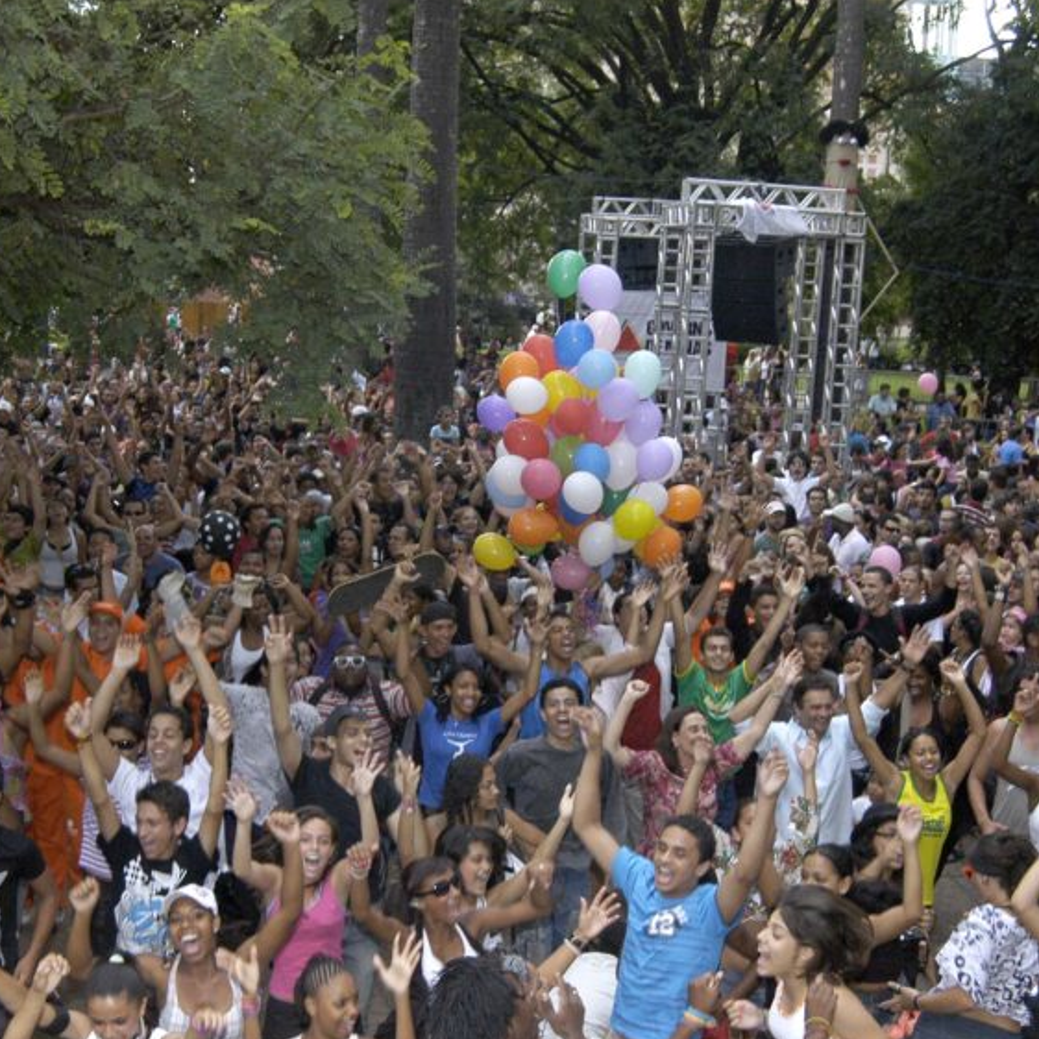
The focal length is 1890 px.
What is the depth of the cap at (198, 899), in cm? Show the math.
Endpoints: (166, 898), (218, 906)
Physical span ≈ 15.1 cm
Span in pixels = √((218 − 166)² + (906 − 898)²) = 53 px
Depth = focal length × physical span ÷ span in pixels = 1890 × 15.1 ÷ 53 = 538.5 cm
